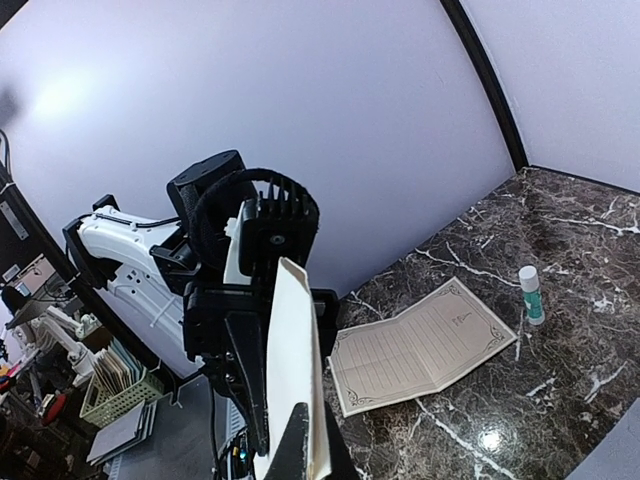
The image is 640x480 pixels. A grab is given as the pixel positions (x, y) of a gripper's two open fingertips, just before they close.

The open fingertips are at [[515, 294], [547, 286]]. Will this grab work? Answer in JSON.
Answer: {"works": true}

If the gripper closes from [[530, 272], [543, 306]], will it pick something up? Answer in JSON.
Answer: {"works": true}

